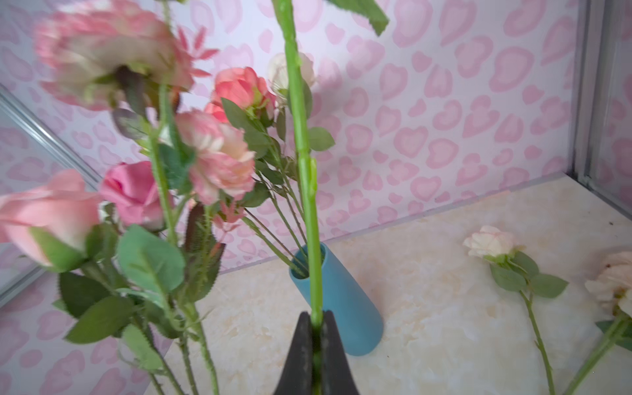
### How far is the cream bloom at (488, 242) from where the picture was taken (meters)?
0.403 m

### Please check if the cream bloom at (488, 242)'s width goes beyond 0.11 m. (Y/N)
N

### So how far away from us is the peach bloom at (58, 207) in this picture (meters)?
0.151 m

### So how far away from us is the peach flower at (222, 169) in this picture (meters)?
0.152 m

